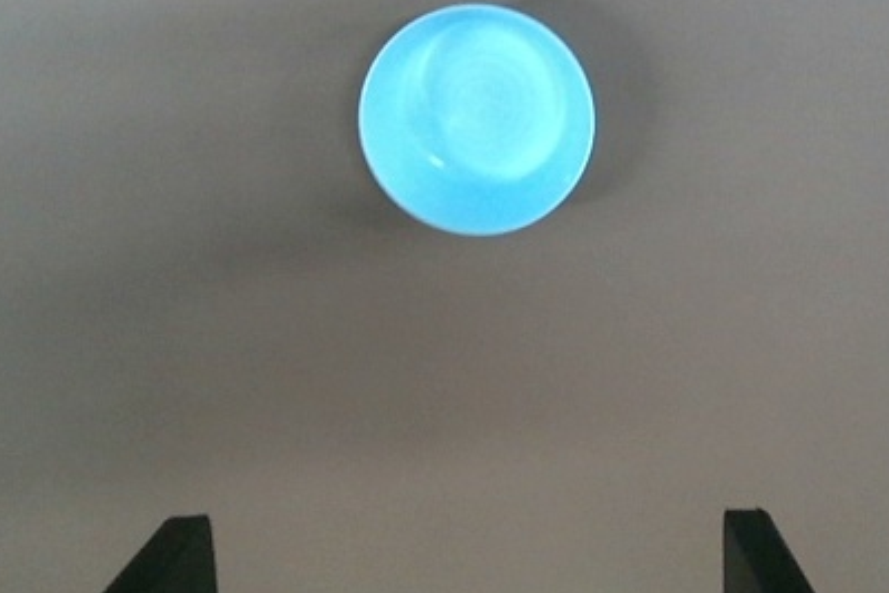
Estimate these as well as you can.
[request] Give the distance from the end effector fingertips to the blue bowl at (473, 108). (in mm) Roughly is fine. Write numbers in words.
[reply] Three hundred forty millimetres.
